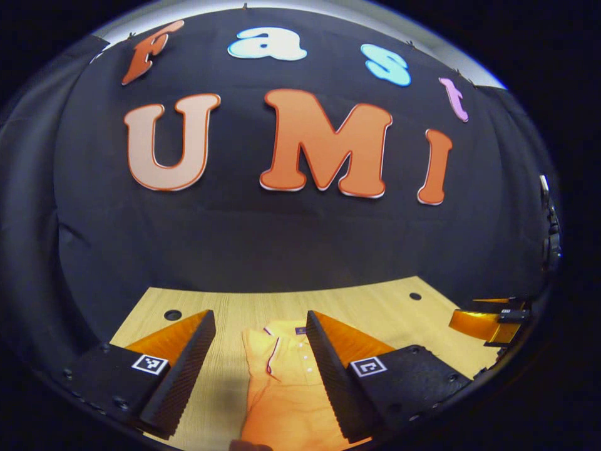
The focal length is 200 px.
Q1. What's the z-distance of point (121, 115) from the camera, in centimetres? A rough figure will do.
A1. It's about 34 centimetres away.

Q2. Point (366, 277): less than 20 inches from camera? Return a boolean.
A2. False

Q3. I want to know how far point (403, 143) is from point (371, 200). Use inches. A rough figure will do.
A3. Close to 10 inches.

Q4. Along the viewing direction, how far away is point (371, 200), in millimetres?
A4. It's 619 millimetres away.

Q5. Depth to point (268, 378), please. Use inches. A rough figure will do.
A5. Depth: 12 inches.

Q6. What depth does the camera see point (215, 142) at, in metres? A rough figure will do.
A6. About 0.46 metres.

